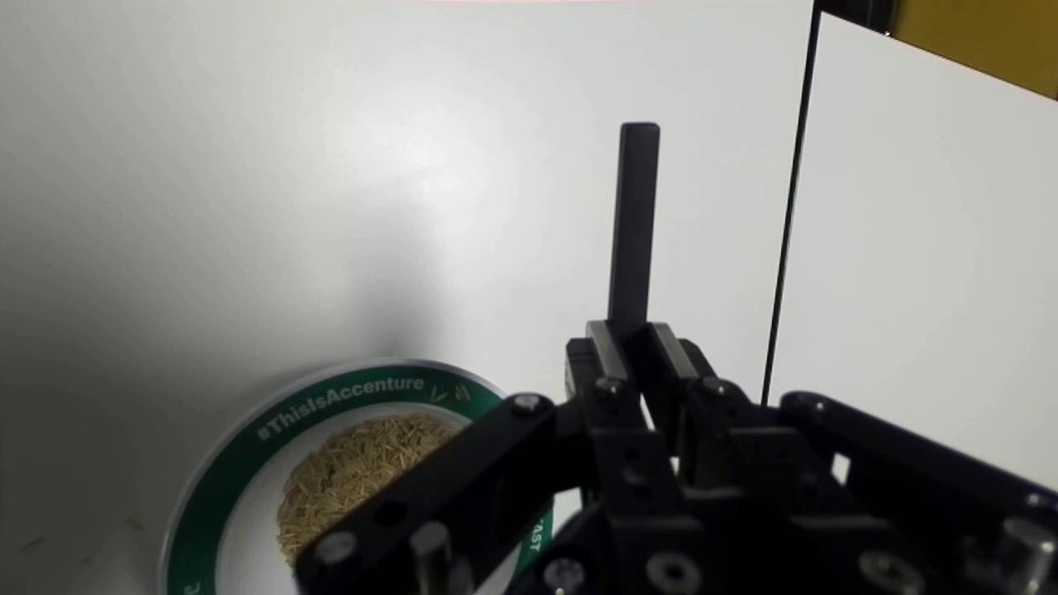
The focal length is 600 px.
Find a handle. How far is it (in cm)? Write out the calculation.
Location: (634, 224)
Endpoints: (626, 337), (640, 122)
Span in pixels = √((640 - 626)² + (337 - 122)²) = 215 px
True span ≈ 5.8 cm
Distance = focal length · true span / span in pixels = 600 · 5.8 / 215 = 16.2 cm
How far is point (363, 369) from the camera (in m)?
0.249
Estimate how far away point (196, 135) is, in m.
0.254
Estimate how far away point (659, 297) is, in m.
0.369
